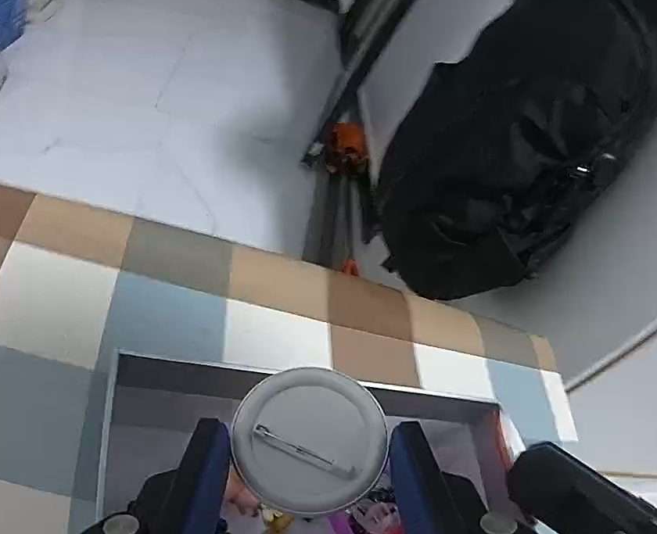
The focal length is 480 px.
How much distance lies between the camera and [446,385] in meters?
0.306

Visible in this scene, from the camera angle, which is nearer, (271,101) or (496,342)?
(496,342)

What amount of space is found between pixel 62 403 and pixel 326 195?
949 mm

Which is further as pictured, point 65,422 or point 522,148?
point 522,148

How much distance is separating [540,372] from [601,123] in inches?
9.27

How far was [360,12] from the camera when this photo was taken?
1.914 m

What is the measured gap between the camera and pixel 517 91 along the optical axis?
0.443 m

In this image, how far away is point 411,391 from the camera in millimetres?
201

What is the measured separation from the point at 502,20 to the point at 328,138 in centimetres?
69.5

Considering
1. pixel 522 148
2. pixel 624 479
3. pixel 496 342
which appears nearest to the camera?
pixel 496 342

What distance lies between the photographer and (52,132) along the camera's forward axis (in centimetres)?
87.0

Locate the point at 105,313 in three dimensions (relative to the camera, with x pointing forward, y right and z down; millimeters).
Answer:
(226, -113, 22)

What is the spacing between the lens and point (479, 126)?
0.477m

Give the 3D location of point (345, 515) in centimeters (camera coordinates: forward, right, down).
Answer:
(19.4, 0.8, 11.0)

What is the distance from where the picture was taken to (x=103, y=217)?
0.263m

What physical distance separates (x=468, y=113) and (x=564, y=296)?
0.236 metres

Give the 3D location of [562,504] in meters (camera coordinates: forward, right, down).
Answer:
(0.111, 0.066, 0.064)

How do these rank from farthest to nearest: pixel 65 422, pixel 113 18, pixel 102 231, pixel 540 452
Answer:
pixel 113 18 → pixel 102 231 → pixel 65 422 → pixel 540 452

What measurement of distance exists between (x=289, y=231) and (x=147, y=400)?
83.3 centimetres

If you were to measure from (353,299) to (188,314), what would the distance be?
4.47 inches

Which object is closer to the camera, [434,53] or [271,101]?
[434,53]

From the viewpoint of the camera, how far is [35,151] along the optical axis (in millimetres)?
820

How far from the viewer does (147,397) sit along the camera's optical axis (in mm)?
177
